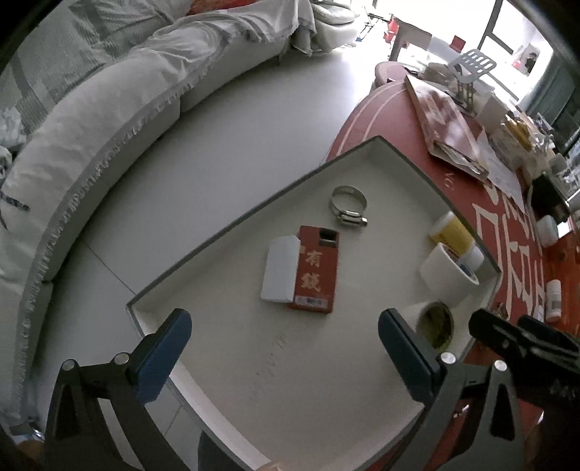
Pick the nearer of the spot at pixel 238,357 and the spot at pixel 425,119. The spot at pixel 238,357 is nearer.
Pick the nearer of the spot at pixel 114,216 and the spot at pixel 269,229. The spot at pixel 269,229 is nearer.
Pick the nearer of the spot at pixel 364,340 and the spot at pixel 193,403. The spot at pixel 193,403 is nearer.
I need to know if the spot at pixel 306,267 is closer than 30 cm to the camera. Yes.
